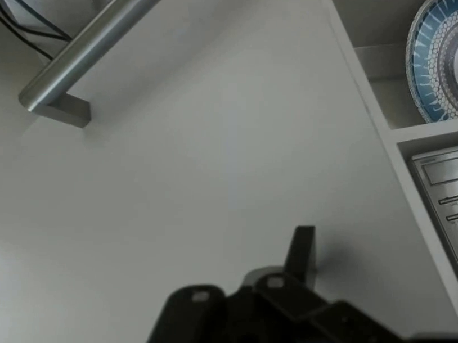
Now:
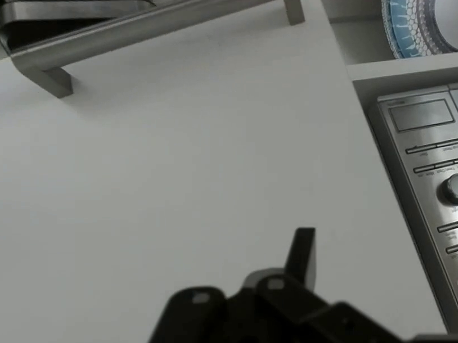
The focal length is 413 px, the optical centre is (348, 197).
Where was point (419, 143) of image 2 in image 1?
[450, 194]
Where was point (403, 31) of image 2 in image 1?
[426, 89]
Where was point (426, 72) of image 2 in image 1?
[453, 133]
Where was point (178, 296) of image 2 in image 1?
on the gripper
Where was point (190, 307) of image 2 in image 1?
on the gripper
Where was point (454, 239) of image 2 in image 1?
out of view
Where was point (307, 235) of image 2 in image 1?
on the gripper
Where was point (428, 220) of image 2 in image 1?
out of view
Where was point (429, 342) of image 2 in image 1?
on the gripper
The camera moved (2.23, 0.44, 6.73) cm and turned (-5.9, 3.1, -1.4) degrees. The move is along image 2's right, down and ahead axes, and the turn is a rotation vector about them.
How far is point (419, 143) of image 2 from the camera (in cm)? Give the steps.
Match in image 1: (450, 194)
Lens distortion: small
Without the rotation = (450, 194) rotated by (5.9, -3.1, 1.4) degrees = (428, 154)
Disparity in y = 154 - 143 = 11 px
Pixels from centre = 154 - 197 = -43 px
Depth = (focal length · move down - pixels from centre · move ahead) / disparity = (413 · 0.44 - (-43) · 6.73) / 11 = (181.72 - (-289.39)) / 11 = 471.11 / 11 = 42.8 cm
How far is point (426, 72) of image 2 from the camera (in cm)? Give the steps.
Match in image 1: (453, 133)
Lens distortion: small
Without the rotation = (453, 133) rotated by (5.9, -3.1, 1.4) degrees = (434, 92)
Disparity in y = 92 - 72 = 20 px
Pixels from centre = 92 - 197 = -105 px
Depth = (focal length · move down - pixels from centre · move ahead) / disparity = (413 · 0.44 - (-105) · 6.73) / 20 = (181.72 - (-706.65)) / 20 = 888.37 / 20 = 44.4 cm
